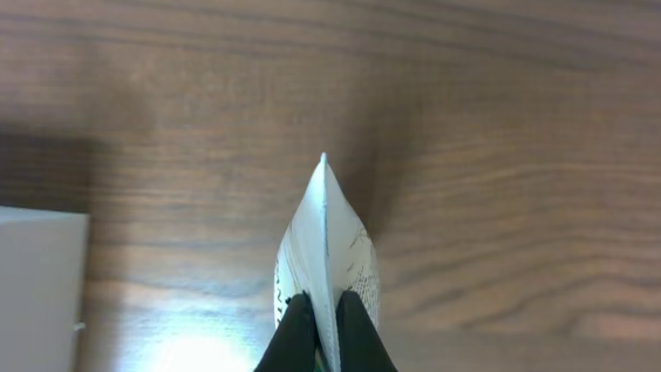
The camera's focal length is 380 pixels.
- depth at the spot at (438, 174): 0.273 meters
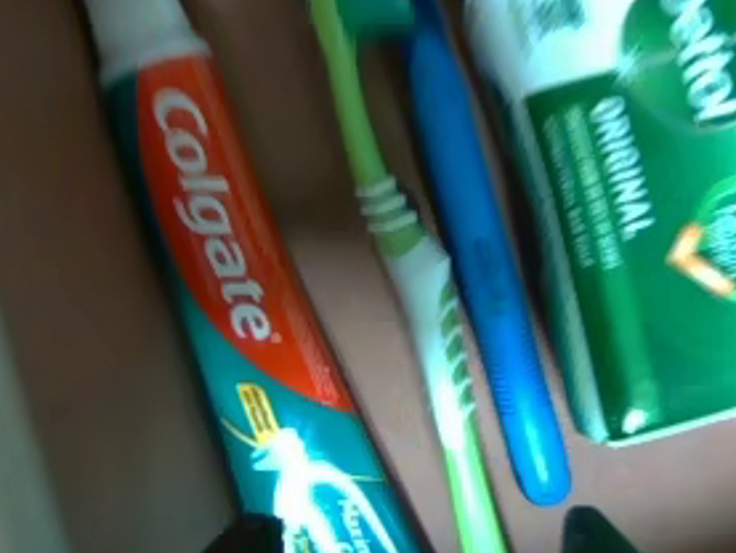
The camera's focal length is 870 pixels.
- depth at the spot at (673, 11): 0.141 meters
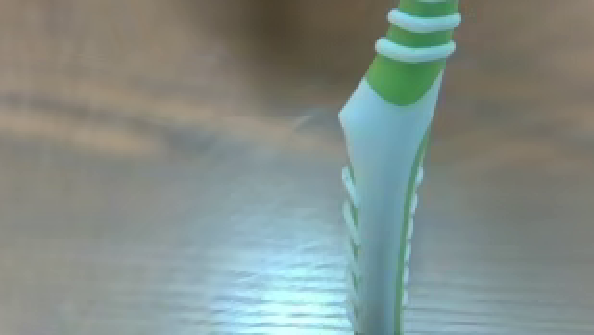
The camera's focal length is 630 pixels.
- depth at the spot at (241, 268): 0.204 meters
